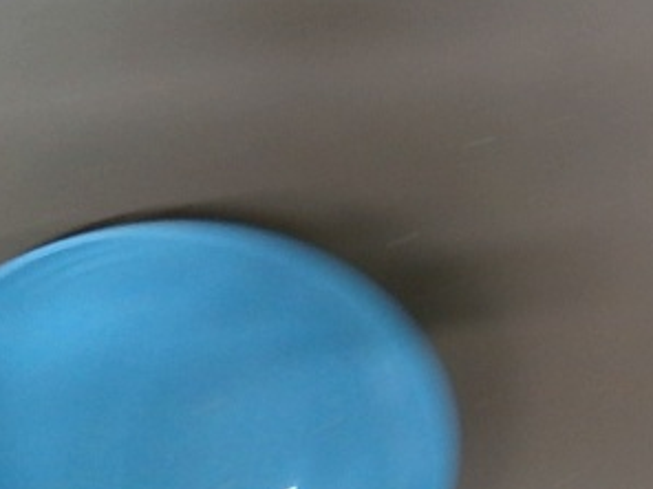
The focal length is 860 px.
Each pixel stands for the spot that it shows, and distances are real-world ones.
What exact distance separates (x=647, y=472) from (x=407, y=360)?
0.442 feet

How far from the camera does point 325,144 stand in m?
0.305

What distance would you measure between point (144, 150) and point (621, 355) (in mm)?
205

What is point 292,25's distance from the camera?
0.290 m

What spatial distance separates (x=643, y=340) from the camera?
1.124 feet

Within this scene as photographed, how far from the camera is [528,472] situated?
0.364 metres

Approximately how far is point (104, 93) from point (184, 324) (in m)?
0.087

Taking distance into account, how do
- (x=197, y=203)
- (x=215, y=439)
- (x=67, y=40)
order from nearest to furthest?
1. (x=67, y=40)
2. (x=197, y=203)
3. (x=215, y=439)

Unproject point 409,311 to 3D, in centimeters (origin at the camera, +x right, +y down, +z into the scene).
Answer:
(3.3, 2.6, 33.2)

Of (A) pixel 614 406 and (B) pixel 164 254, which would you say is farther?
(A) pixel 614 406

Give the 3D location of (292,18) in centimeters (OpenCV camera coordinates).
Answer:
(-1.1, -7.6, 28.9)

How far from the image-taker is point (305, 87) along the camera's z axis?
0.298 meters

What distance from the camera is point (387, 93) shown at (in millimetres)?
300

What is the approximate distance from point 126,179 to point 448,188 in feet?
0.376

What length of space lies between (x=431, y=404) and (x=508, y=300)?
50mm

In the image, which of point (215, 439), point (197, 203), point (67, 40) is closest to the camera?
point (67, 40)

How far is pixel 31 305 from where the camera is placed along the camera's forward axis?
313mm

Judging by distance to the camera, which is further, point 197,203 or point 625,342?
point 625,342

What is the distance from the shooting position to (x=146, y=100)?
297 mm

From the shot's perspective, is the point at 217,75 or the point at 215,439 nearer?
the point at 217,75

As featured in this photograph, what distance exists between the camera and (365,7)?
28.8 cm

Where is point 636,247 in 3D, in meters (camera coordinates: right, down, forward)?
(0.122, 0.001, 0.327)

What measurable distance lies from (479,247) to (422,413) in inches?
2.66
